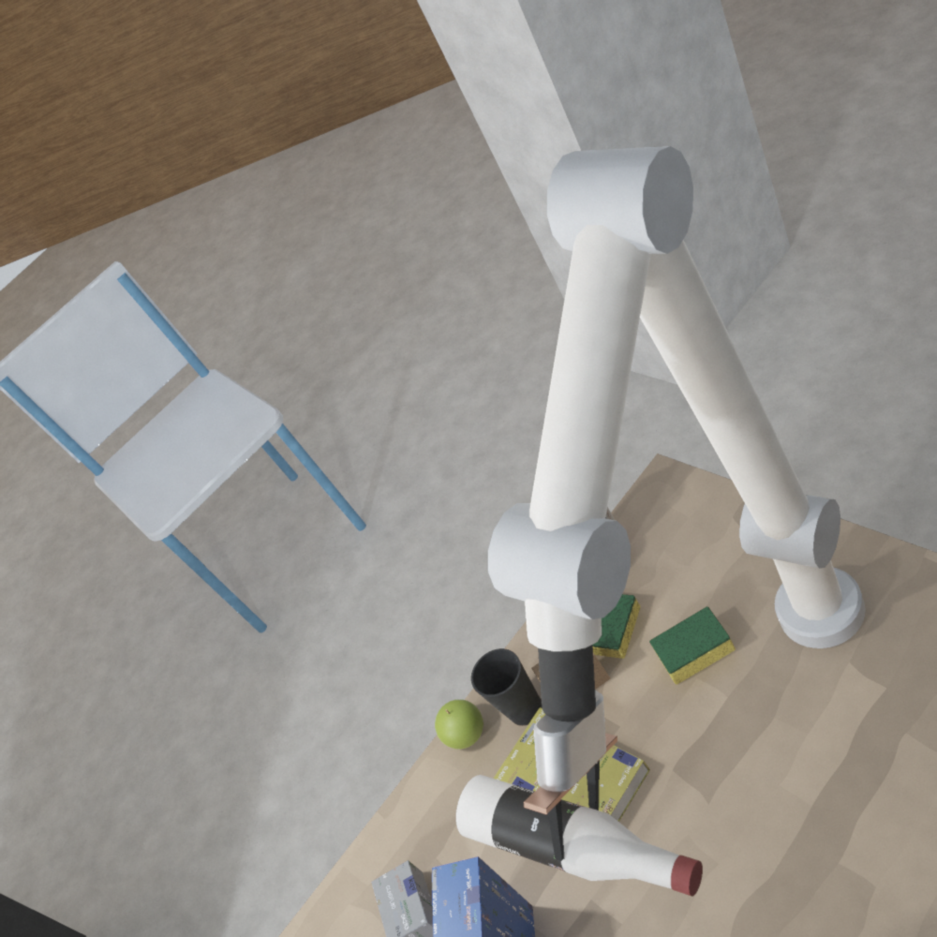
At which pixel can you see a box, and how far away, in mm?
(404, 902), 1330 mm

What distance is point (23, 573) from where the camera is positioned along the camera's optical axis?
3.463 metres

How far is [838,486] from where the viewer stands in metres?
2.316

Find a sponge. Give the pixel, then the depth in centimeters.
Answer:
(617, 628), 147.2 centimeters

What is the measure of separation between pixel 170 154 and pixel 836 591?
4199 millimetres

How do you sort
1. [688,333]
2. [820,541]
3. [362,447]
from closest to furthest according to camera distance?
1. [688,333]
2. [820,541]
3. [362,447]

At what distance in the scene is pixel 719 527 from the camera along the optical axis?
154.5 centimetres

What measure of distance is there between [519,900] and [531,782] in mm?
158

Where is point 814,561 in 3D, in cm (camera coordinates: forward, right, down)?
(121.1, 39.8, 10.7)

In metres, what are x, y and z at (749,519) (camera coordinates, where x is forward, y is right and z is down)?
(1.246, 0.332, 0.060)

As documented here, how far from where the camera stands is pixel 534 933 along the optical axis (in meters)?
1.276

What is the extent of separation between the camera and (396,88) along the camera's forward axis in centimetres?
447.7

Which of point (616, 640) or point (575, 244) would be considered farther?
point (616, 640)

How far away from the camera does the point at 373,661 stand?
2572mm

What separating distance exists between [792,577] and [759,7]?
310.8 cm

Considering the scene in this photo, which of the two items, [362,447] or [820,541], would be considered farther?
[362,447]

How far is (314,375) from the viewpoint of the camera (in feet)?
11.400

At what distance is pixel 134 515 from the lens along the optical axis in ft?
8.465

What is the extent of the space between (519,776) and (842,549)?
53.4 cm
